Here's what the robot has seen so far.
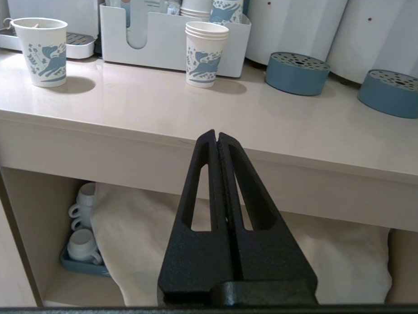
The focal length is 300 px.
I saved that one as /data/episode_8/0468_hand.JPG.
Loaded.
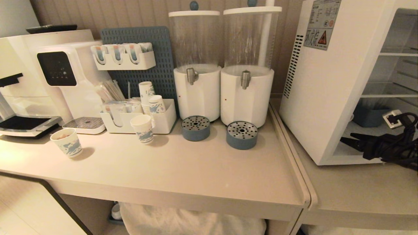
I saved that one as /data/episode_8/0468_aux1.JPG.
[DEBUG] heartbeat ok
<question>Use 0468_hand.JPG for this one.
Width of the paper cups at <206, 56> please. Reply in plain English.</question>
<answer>A grasp on the paper cups at <206, 56> requires a jaw opening of about 6.3cm.</answer>
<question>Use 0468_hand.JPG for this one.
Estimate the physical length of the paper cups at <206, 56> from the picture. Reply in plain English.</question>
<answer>The maximum extent of the paper cups at <206, 56> is roughly 11.3cm.</answer>
